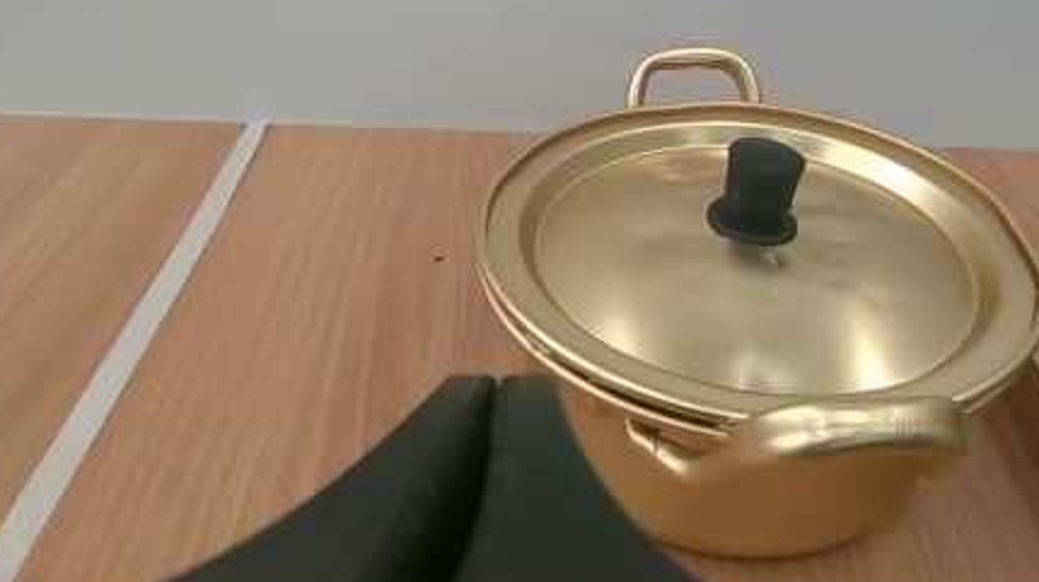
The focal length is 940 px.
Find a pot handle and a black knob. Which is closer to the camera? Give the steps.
Pot handle: pixel (926, 428), depth ~ 19.7 cm
Black knob: pixel (755, 216), depth ~ 27.6 cm
Comparison: 19.7 < 27.6
Closer to the camera: pot handle
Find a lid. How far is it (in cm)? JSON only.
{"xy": [711, 259], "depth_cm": 27.0}
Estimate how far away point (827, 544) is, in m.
0.269
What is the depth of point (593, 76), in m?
0.482
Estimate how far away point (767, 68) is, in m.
0.482
